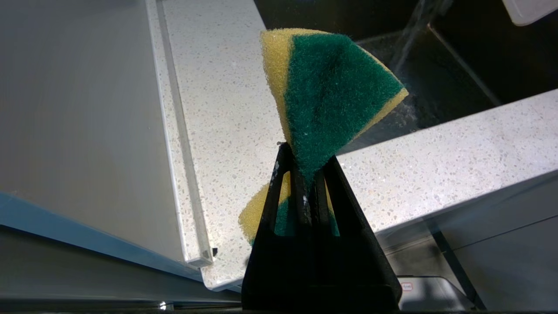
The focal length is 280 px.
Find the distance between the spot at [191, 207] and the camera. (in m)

0.282 metres

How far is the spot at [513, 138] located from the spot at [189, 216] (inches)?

15.6 inches

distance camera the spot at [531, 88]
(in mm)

577 millimetres

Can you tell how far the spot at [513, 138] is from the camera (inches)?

13.8 inches

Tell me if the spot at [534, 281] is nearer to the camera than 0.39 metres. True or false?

false

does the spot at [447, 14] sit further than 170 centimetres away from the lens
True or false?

false

